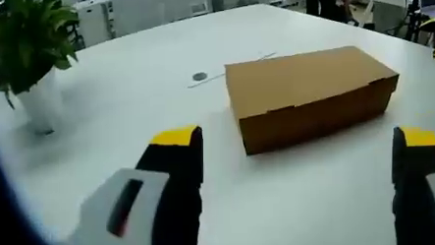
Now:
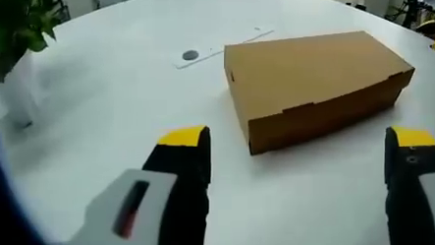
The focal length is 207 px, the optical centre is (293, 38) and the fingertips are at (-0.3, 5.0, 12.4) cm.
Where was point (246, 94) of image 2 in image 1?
[241, 103]
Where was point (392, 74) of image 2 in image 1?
[372, 80]
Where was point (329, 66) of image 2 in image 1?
[314, 76]
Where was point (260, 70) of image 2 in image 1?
[253, 83]
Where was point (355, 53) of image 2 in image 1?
[341, 64]
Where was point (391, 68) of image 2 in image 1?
[374, 75]
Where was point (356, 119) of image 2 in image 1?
[350, 122]
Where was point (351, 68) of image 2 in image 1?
[334, 77]
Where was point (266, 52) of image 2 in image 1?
[261, 68]
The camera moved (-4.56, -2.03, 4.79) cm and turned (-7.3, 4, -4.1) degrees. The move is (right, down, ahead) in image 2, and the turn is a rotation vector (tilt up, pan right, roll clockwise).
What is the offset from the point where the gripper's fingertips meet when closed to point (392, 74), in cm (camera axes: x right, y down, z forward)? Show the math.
In image 1: (372, 80)
Lens distortion: noticeable, but triangulation still works here
Corrected for the turn = (372, 80) rotated by (7.3, -4, 4.1) degrees = (352, 57)
Disparity in x = 352 - 392 = -40 px
Pixels from centre = 352 - 293 = 59 px
Depth = (focal length * move right - pixels from centre * move ahead) / disparity = (207 * (-4.56) - 59 * 4.79) / (-40) = (-943.92 - 282.61) / (-40) = -1226.53 / (-40) = 30.7 cm
Right of the camera ~ 16.2 cm
Down from the camera ~ 5.9 cm
Offset = (right, down, depth) - fingertips = (16.2, 5.9, 30.7) - (-0.3, 5.0, 12.4) = (16.5, 0.9, 18.3) cm
Between the fingers? no
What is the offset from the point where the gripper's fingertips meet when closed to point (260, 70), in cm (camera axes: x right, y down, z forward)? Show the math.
In image 1: (253, 83)
Lens distortion: small
Corrected for the turn = (253, 83) rotated by (7.3, -4, 4.1) degrees = (236, 53)
Disparity in x = 236 - 260 = -24 px
Pixels from centre = 236 - 293 = -57 px
Depth = (focal length * move right - pixels from centre * move ahead) / disparity = (207 * (-4.56) - (-57) * 4.79) / (-24) = (-943.92 - (-273.03)) / (-24) = -670.89 / (-24) = 28.0 cm
Right of the camera ~ -4.5 cm
Down from the camera ~ 4.5 cm
Offset = (right, down, depth) - fingertips = (-4.5, 4.5, 28.0) - (-0.3, 5.0, 12.4) = (-4.2, -0.5, 15.6) cm
Between the fingers? no
